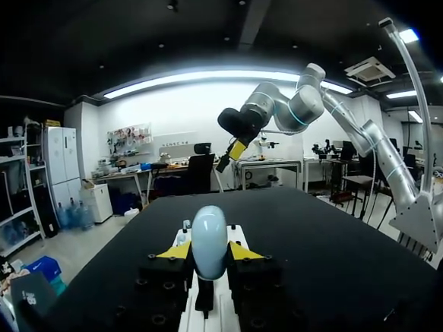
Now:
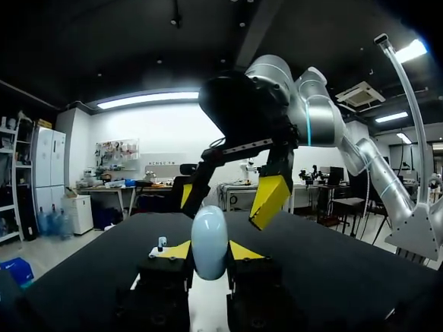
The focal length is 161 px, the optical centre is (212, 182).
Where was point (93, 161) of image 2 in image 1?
[107, 150]
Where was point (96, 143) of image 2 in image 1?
[108, 132]
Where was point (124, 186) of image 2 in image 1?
[140, 170]
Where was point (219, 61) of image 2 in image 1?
[223, 39]
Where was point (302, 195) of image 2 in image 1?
[315, 169]
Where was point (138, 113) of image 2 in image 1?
[147, 98]
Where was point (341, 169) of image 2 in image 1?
[354, 144]
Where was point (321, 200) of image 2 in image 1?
[335, 175]
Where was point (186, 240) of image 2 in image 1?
hidden
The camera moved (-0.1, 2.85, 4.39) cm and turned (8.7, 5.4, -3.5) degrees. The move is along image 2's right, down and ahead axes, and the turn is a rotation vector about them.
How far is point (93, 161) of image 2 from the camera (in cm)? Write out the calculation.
Match in image 1: (107, 150)
Lens distortion: too large to triangulate
Estimated depth ≈ 288.8 cm
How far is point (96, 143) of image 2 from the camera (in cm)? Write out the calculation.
Match in image 1: (108, 132)
Lens distortion: too large to triangulate
Estimated depth ≈ 288.4 cm
